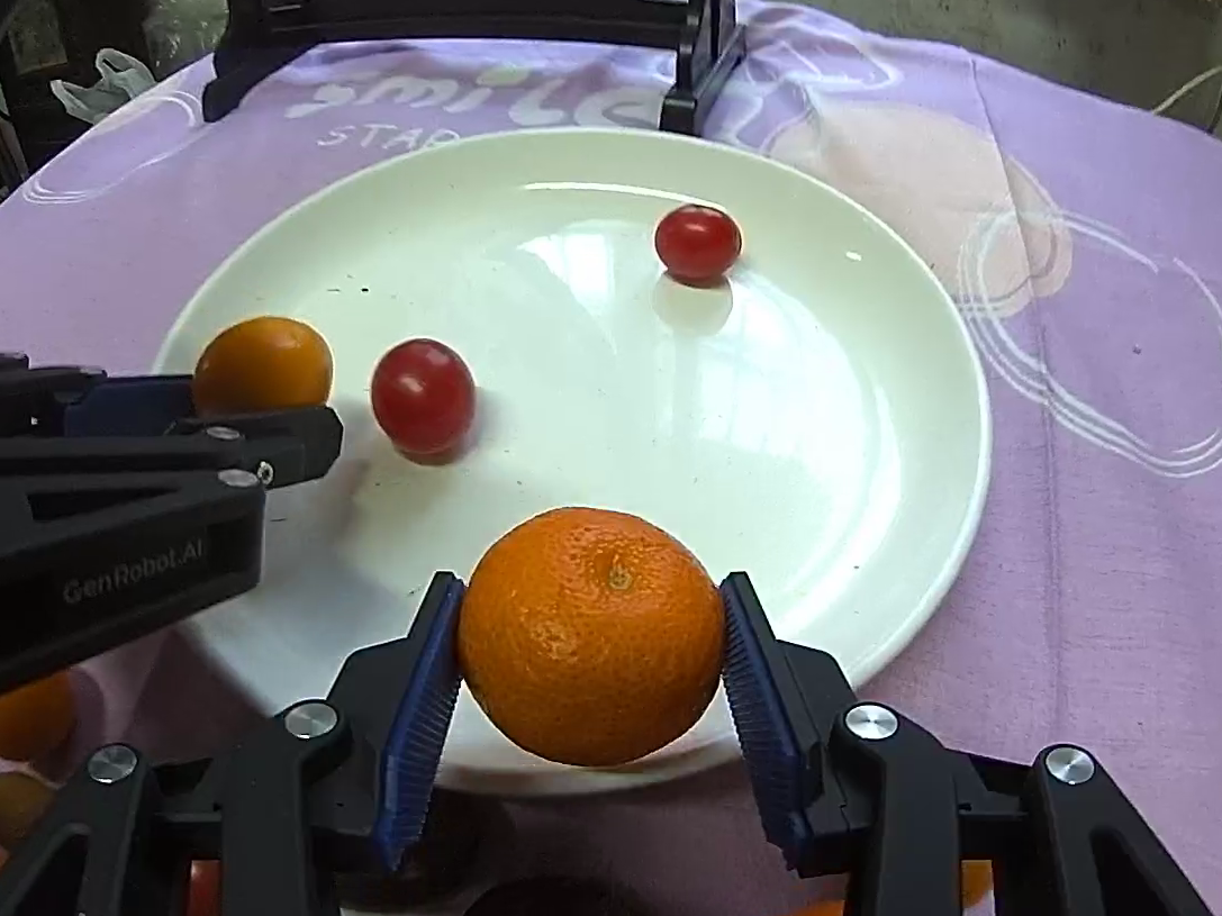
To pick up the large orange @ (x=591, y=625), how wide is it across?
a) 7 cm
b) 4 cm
b) 4 cm
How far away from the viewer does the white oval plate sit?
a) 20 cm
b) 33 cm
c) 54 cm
a) 20 cm
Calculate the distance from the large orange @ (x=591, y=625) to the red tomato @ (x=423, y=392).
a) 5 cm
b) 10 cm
b) 10 cm
